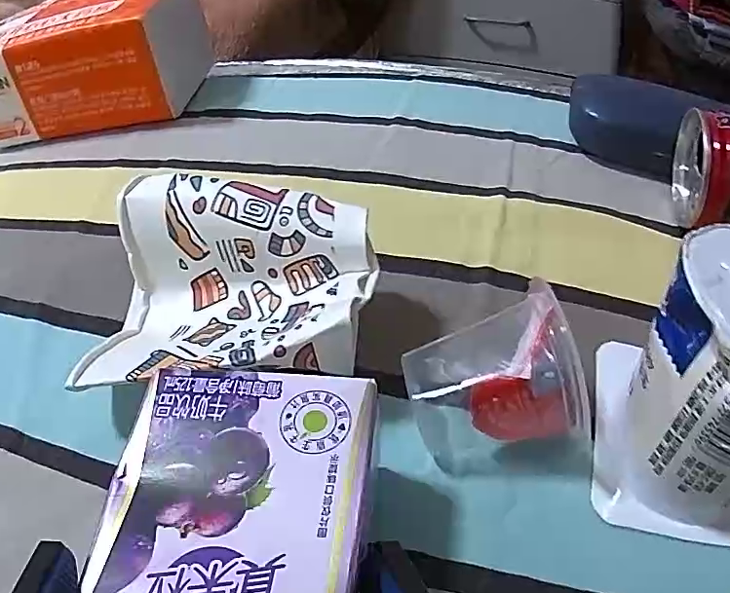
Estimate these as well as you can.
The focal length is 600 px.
Prompt: Need depth of the spot at (571, 155) from the camera. Report lengths in cm.
Response: 25.4 cm

Prompt: Need depth of the spot at (245, 52) from the camera. Report lengths in cm.
Response: 55.9 cm

Prompt: Need depth of the spot at (198, 338) from the camera. Report lengths in cm.
Response: 16.4 cm

Prompt: Need depth of the spot at (85, 376) from the camera. Report lengths in cm.
Response: 15.3 cm

Prompt: Need depth of the spot at (31, 520) from the camera. Report lengths in cm.
Response: 13.5 cm

Prompt: Need depth of the spot at (351, 98) from the camera. Report lengths in cm.
Response: 29.9 cm

Prompt: Estimate how far from the lens the spot at (622, 240) is. Report lengths in cm.
Response: 21.1 cm

